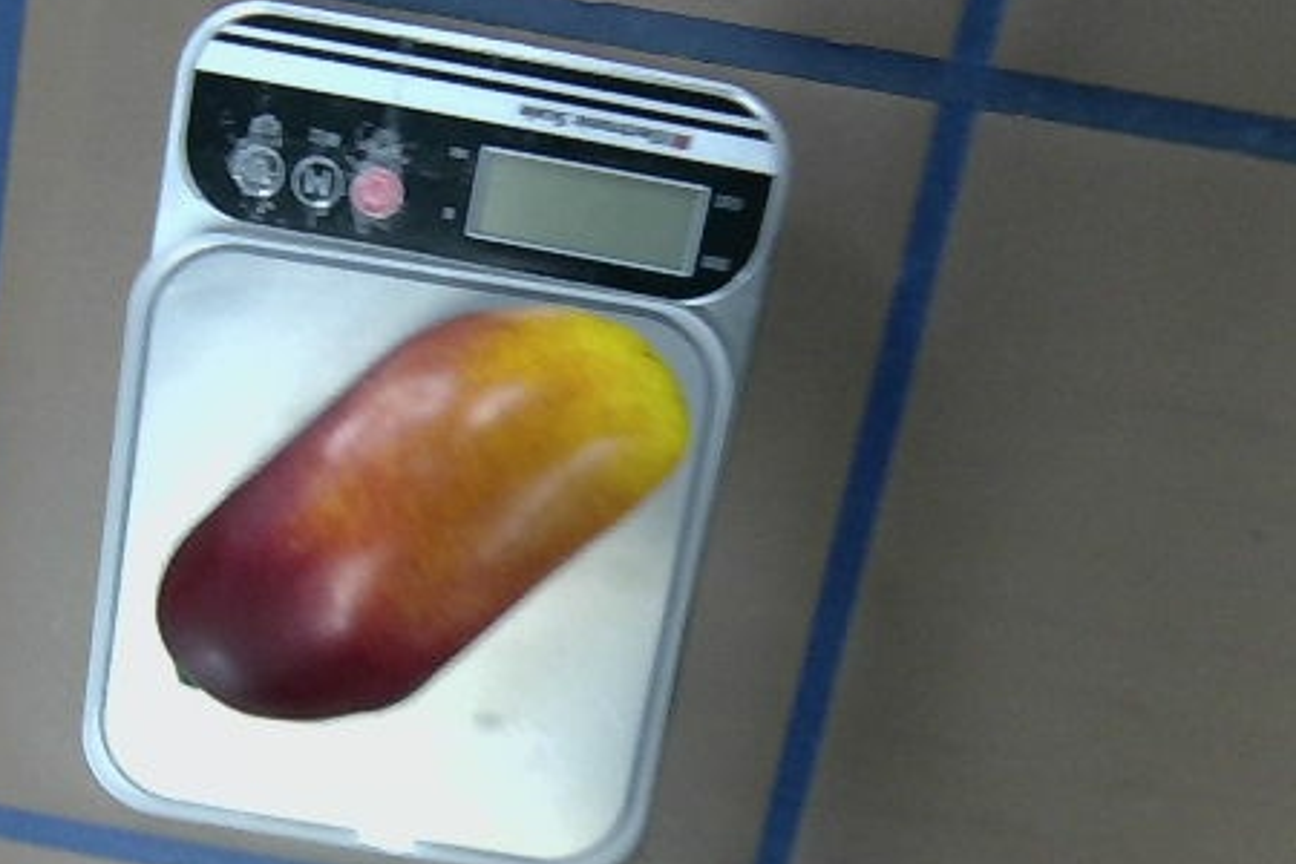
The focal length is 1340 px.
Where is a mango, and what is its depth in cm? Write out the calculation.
Position in the image: (508, 430)
Opposite edges: (202, 688), (630, 329)
Span in pixels = sqrt((630 - 202)^2 + (688 - 329)^2) = 559 px
Real span: about 12.5 cm
Depth = focal length * real span / span in pixels = 1340 * 12.5 / 559 = 30.0 cm
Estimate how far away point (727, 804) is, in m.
0.367
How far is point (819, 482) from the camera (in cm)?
35.1
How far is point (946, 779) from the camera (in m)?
0.364
